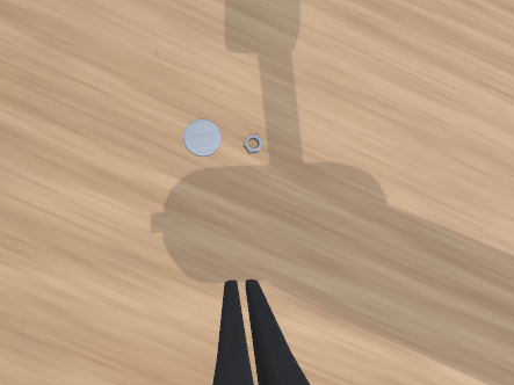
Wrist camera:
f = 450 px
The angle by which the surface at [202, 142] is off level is 0°.
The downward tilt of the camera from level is 76°.
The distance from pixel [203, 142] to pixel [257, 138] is 31 mm.
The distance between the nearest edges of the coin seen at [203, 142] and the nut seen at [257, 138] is 13 mm.
